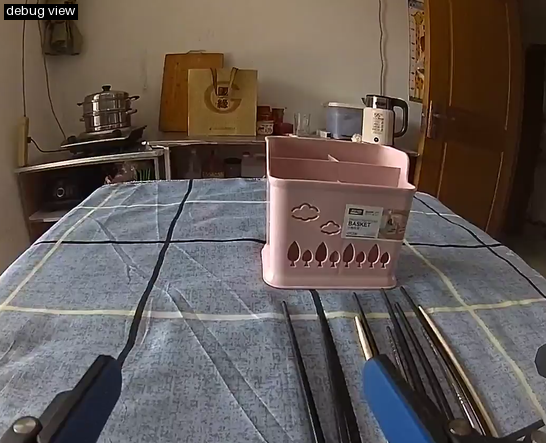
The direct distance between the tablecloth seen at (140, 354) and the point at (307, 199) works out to 19.3 cm.
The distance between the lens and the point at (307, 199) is 29.2 cm.
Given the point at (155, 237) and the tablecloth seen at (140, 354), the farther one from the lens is the point at (155, 237).
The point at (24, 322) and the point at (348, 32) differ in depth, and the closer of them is the point at (24, 322).
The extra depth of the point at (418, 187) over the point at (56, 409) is 138.9 cm.
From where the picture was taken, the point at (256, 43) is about 154.5 cm away.
